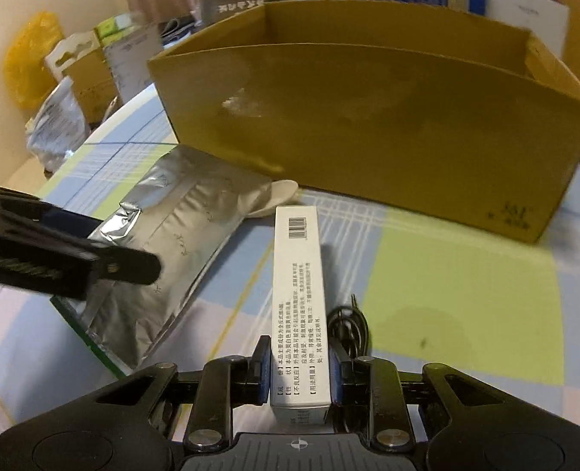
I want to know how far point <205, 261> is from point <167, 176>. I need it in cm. 6.9
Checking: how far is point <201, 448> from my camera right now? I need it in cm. 5.0
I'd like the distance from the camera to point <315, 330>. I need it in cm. 12.5
